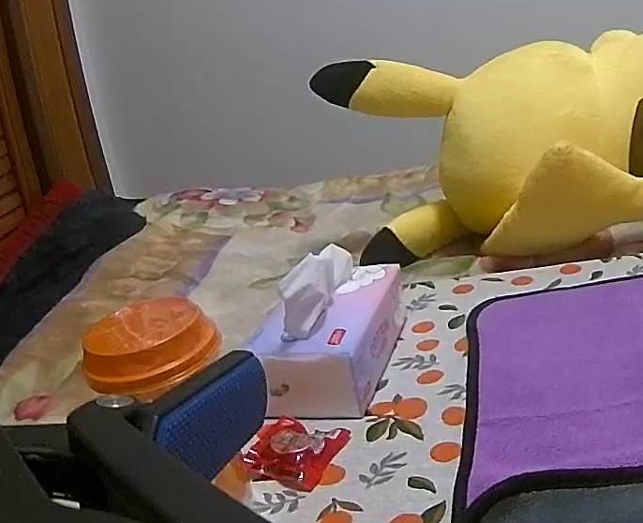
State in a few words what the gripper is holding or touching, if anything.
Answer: Nothing clearly held
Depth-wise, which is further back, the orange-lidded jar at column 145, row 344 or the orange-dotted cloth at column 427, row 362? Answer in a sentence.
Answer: The orange-dotted cloth is the more distant one.
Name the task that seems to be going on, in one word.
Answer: Tidying
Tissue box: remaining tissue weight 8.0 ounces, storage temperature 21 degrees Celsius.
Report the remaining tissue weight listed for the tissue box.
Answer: The remaining tissue weight is 8.0 ounces.
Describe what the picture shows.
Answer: A black gripper part with a blue pad is in front of a bed with floral and fruit-patterned fabrics, a tissue box, a red wrapped item, an orange plastic object, a purple cloth and a large yellow plush toy.
